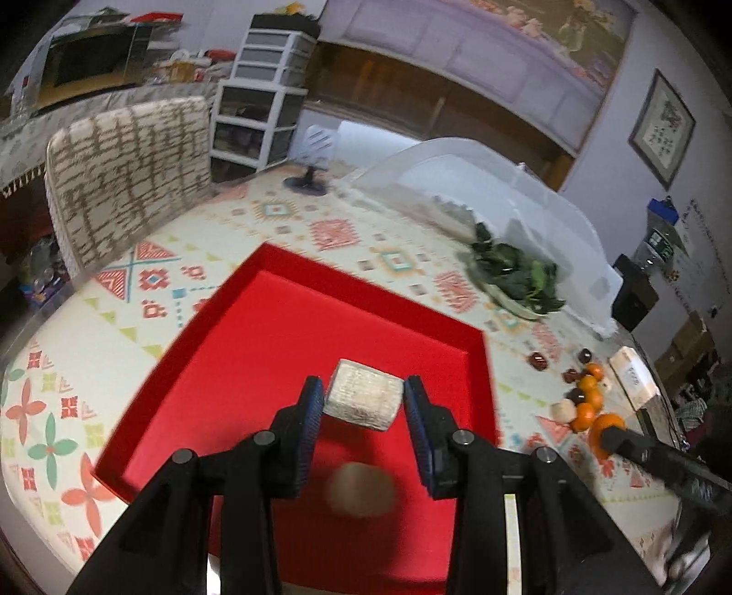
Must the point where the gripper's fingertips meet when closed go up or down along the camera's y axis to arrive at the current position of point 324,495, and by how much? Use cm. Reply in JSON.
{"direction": "down", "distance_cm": 7.7}

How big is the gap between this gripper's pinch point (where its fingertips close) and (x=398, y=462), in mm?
86

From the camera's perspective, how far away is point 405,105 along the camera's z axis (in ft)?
3.996

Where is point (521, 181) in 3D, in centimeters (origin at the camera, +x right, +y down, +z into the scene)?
(34.5, -28.3, 49.7)

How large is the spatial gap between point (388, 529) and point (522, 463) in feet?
0.396

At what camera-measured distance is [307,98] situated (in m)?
1.224

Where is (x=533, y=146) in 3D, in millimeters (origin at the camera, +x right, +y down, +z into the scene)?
(936, -902, 1145)

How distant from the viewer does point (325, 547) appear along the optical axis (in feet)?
0.386

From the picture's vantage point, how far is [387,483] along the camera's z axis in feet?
0.432

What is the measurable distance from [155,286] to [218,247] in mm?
86

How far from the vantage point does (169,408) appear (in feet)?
0.462

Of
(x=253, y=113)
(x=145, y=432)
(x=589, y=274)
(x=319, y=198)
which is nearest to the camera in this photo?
(x=145, y=432)

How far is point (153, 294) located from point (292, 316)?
0.434 feet

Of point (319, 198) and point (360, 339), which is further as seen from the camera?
point (319, 198)

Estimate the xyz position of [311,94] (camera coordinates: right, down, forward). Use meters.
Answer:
(-0.298, -1.222, 1.231)

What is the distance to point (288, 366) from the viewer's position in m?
0.200

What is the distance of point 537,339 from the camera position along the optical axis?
1.209 ft

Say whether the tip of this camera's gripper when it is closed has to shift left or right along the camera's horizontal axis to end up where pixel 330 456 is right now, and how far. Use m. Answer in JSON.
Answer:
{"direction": "left", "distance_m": 0.021}

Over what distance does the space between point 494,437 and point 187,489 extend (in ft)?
0.644

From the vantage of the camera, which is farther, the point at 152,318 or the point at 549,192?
the point at 549,192

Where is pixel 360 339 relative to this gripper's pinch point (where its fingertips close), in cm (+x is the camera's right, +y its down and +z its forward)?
(-0.3, -0.9, 11.4)

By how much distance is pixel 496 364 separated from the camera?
11.49 inches

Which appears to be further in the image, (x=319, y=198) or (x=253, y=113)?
(x=253, y=113)

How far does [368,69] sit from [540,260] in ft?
4.718

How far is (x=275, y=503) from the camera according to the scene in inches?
5.05

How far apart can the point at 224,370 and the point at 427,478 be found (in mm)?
159

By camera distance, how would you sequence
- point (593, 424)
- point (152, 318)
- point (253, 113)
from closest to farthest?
point (152, 318) < point (593, 424) < point (253, 113)
